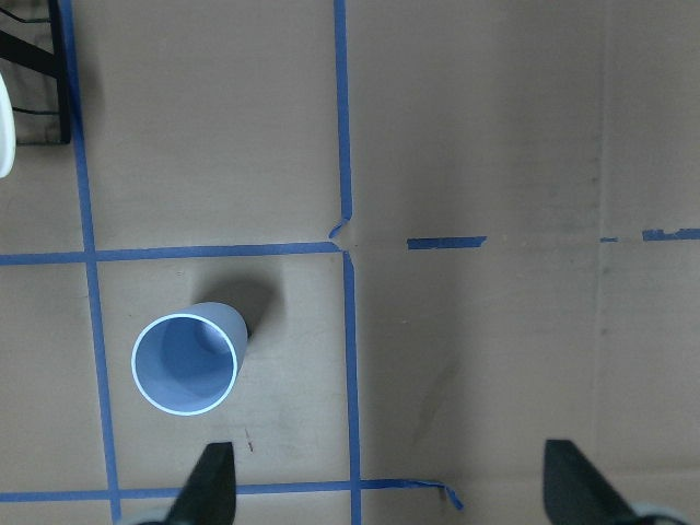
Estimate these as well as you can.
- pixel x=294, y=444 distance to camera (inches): 19.6
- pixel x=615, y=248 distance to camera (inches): 18.8
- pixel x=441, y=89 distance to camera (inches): 17.9
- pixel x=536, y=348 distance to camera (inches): 19.2
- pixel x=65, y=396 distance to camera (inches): 19.2
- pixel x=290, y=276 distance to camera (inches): 18.8
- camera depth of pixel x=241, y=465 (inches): 19.7
